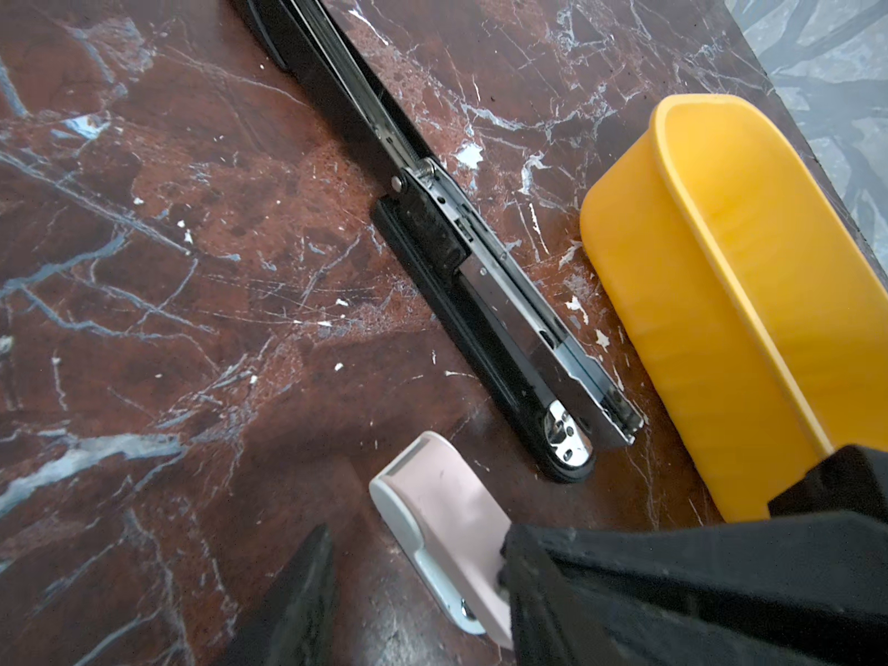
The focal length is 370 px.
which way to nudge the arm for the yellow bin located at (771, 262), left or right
right
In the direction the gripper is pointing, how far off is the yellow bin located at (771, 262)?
approx. 190 mm
